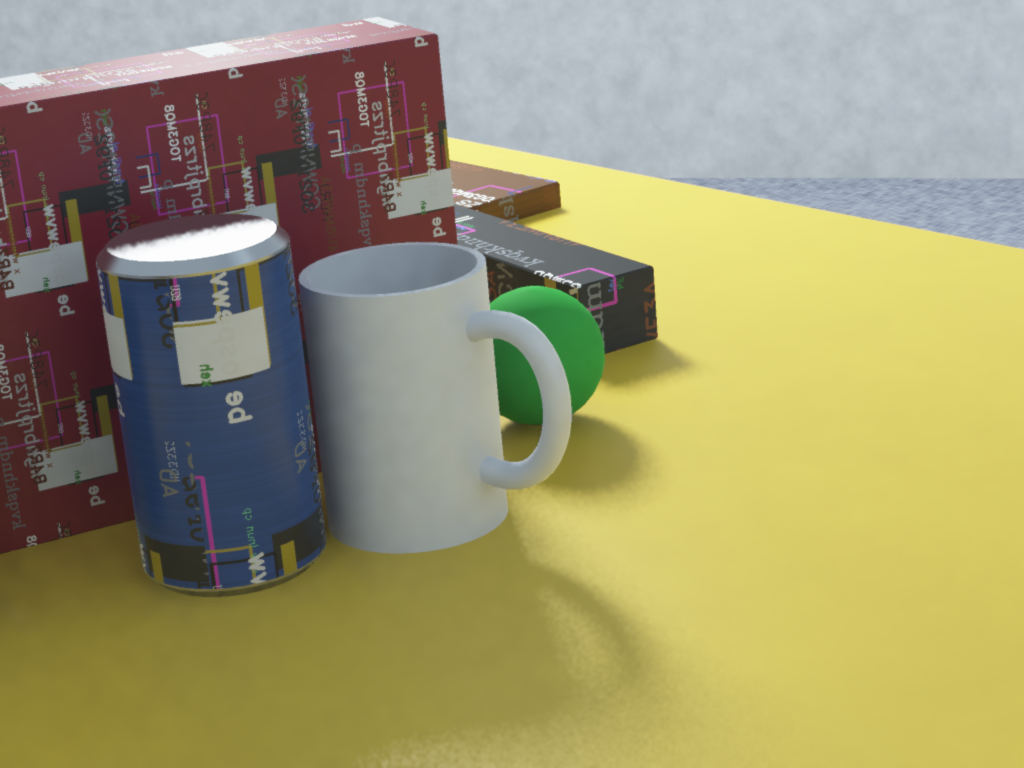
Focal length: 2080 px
For the spot at column 677, row 27 versus the can located at column 213, row 402, closer to the camera is the can located at column 213, row 402.
Between the mug located at column 418, row 396 and the spot at column 166, row 46, the distance is 4.11 meters.
The camera is separated from the spot at column 502, row 421 by 0.87 meters.
